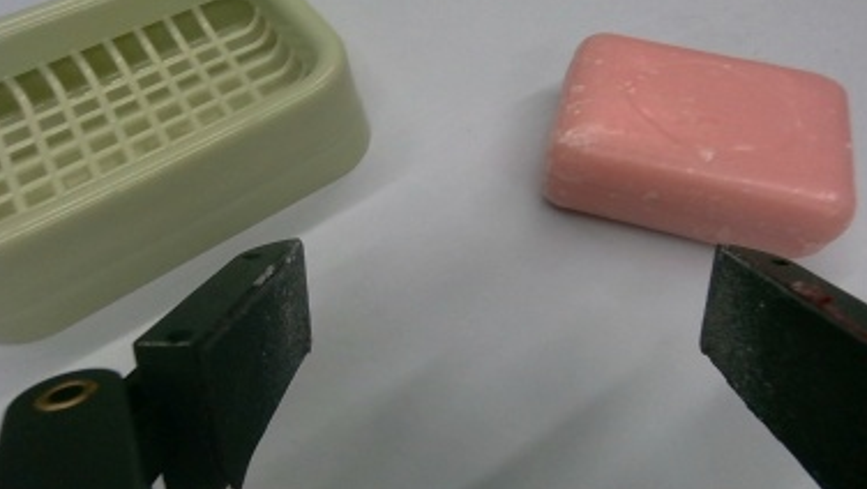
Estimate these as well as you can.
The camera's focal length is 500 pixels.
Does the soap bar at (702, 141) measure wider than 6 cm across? Yep.
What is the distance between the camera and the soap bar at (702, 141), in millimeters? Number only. 127
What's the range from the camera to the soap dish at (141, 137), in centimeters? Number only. 14.4
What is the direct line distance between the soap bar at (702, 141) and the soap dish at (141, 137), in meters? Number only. 0.155
